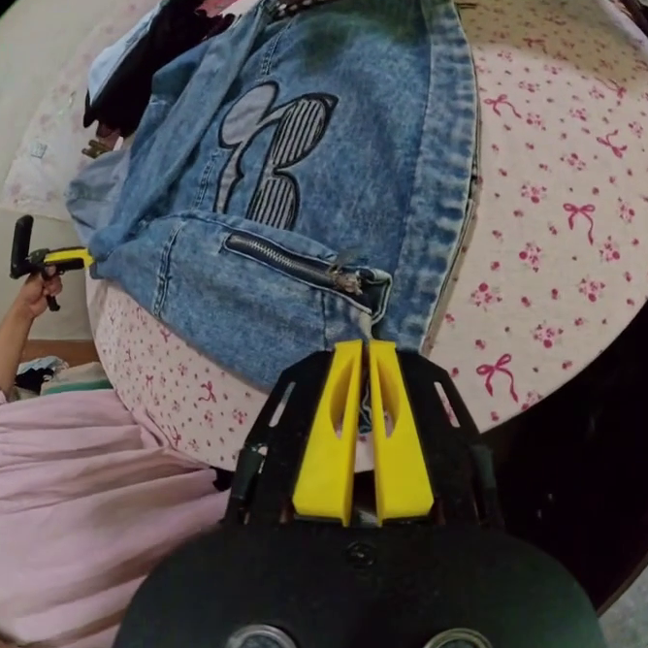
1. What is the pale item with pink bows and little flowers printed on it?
It is a patterned cloth covering the rounded surface.
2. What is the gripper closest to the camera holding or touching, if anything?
Its yellow jaws are at the edge of a blue denim garment and seem to be gripping it.
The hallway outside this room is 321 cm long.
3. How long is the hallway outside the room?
321 cm
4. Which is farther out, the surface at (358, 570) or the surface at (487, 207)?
The surface at (487, 207)
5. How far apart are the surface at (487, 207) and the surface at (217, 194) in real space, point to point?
29.3 centimetres
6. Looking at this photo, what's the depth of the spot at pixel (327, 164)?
22.9 centimetres
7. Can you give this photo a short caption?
Handling denim clothing with yellow-jawed grippers
